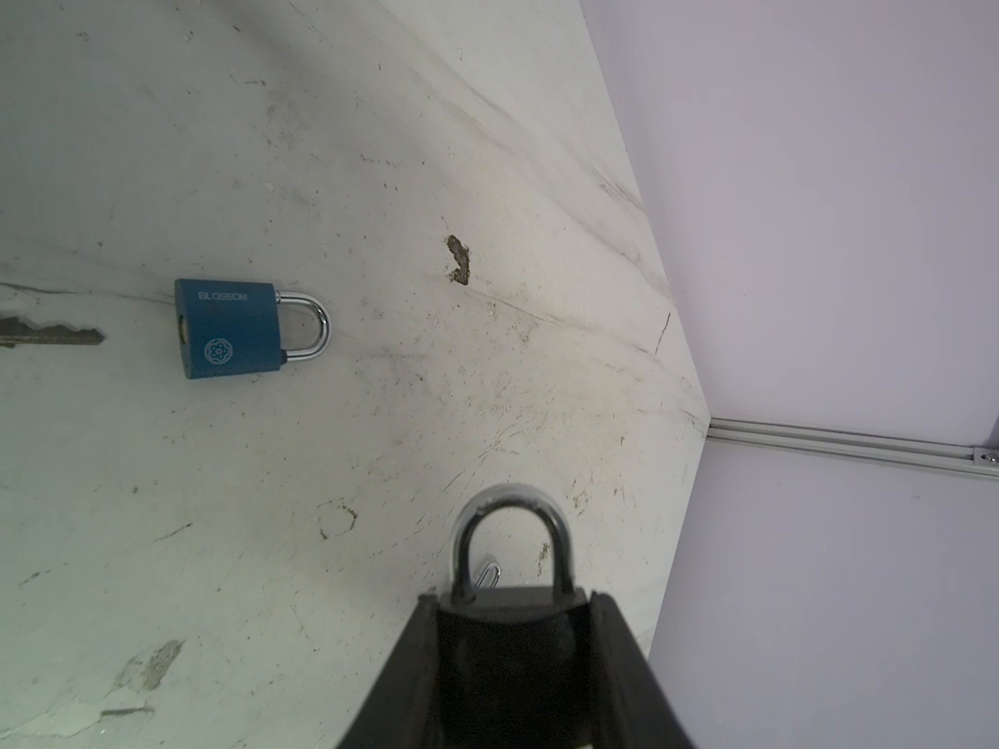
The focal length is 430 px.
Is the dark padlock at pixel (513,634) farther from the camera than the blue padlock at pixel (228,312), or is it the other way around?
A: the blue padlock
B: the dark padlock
A: the blue padlock
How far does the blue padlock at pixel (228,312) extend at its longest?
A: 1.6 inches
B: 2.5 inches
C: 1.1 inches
B: 2.5 inches
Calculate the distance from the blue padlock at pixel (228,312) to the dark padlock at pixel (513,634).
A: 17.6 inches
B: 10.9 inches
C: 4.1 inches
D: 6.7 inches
D: 6.7 inches
